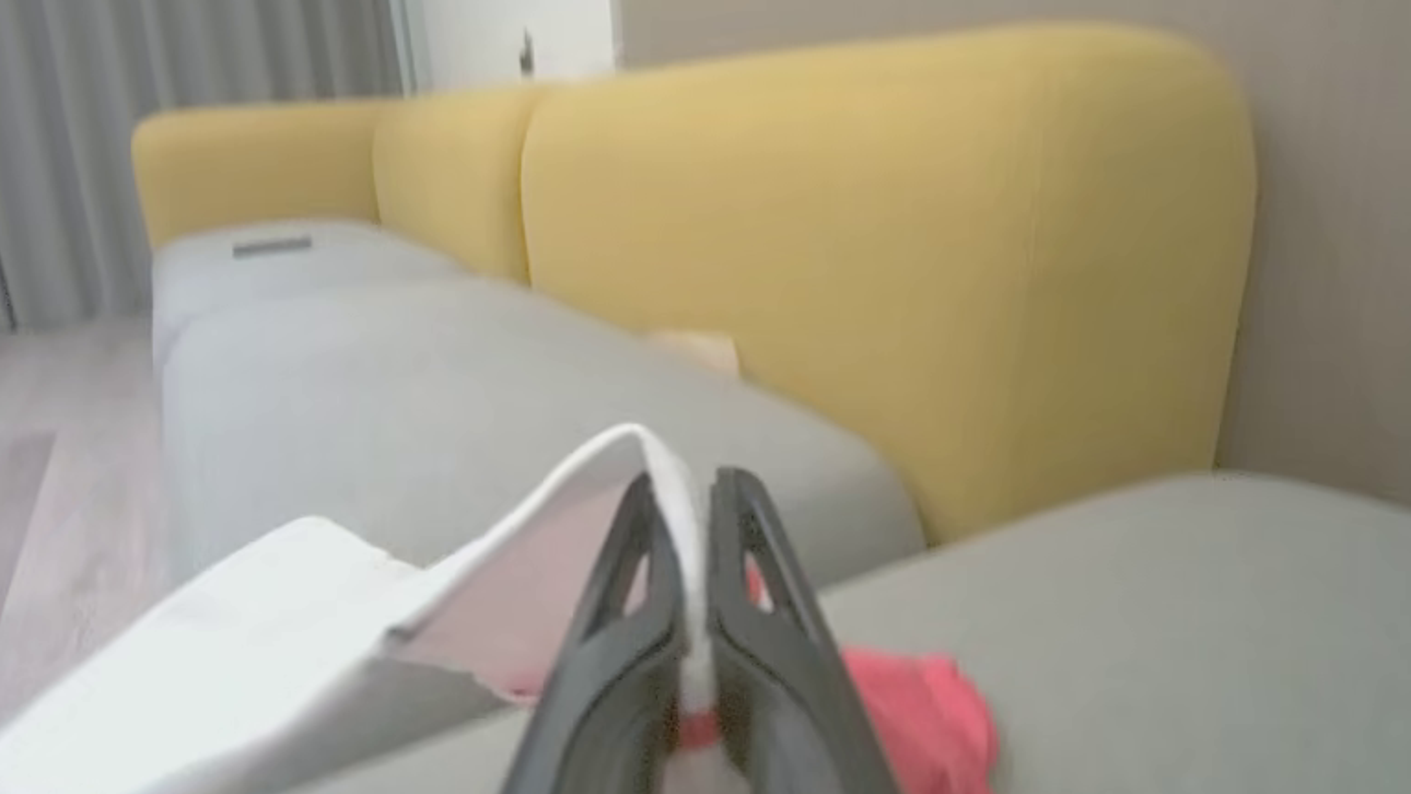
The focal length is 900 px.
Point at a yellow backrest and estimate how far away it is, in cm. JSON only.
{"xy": [940, 210], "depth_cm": 73.3}
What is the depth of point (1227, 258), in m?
0.776
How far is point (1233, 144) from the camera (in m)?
0.751
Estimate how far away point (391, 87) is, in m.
3.426
